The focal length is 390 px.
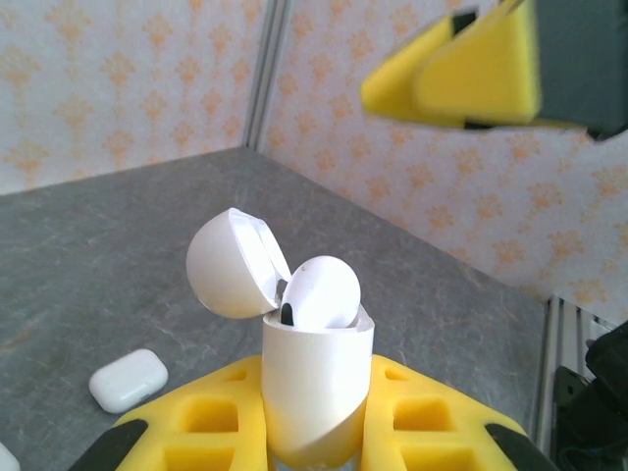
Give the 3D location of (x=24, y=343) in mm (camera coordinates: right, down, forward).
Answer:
(-264, 99, 353)

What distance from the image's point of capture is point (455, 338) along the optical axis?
528 millimetres

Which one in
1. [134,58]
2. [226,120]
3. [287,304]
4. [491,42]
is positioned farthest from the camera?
[226,120]

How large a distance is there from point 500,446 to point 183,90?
0.782 meters

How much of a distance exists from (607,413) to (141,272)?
53.9 centimetres

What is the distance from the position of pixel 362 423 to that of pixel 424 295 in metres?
0.552

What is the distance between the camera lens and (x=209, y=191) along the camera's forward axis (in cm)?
68.2

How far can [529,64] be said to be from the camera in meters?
0.118

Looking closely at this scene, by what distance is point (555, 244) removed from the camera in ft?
2.212

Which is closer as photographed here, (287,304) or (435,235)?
(287,304)

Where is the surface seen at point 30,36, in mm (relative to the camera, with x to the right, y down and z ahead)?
(-356, -255, 490)

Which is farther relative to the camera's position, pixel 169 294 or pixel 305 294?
pixel 169 294

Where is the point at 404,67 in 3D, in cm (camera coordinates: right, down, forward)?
(4.8, -8.5, 19.2)

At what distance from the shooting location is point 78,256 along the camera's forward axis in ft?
1.525

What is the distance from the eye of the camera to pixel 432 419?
0.069m

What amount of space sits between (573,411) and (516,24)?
1.548 feet

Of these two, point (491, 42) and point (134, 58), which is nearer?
point (491, 42)

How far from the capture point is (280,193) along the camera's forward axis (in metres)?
0.747

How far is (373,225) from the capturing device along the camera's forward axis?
0.742 meters

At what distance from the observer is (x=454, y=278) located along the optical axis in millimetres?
660

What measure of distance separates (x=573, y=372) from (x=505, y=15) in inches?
22.01

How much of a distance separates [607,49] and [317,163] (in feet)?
2.537

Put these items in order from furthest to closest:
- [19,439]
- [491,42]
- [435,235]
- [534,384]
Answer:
[435,235] > [534,384] > [19,439] > [491,42]
